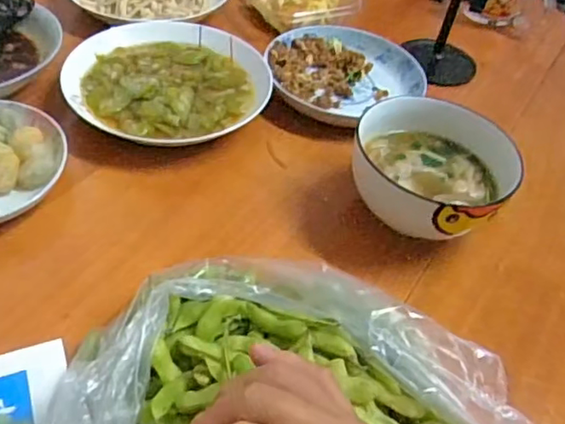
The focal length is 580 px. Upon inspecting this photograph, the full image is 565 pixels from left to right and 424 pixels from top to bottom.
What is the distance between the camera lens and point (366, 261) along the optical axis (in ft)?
1.641

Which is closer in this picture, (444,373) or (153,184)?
(444,373)

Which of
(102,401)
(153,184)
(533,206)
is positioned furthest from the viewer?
(533,206)

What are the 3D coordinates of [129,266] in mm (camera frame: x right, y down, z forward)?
(-125, 43, 468)

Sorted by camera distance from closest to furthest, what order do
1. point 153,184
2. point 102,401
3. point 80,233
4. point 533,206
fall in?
point 102,401 < point 80,233 < point 153,184 < point 533,206

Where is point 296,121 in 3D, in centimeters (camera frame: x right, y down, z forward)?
(1.2, -9.4, 59.2)

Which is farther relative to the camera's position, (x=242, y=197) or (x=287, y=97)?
(x=287, y=97)

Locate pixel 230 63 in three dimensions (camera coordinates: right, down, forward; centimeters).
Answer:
(-5.9, -16.5, 63.2)

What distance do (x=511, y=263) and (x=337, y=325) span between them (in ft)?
0.708

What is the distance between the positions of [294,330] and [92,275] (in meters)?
0.181

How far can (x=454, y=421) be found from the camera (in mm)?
353

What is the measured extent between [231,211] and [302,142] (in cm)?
10.9

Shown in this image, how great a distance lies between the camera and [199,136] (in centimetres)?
54.6

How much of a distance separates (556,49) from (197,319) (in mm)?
641

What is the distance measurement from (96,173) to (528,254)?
392 mm

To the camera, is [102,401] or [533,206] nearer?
[102,401]

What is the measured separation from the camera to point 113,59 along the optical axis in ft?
1.996

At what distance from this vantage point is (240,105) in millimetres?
576

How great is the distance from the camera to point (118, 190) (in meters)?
0.508

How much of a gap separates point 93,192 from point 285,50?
28.6cm

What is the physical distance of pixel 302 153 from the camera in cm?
56.7

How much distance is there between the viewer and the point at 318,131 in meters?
0.583

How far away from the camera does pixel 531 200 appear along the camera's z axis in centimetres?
58.3
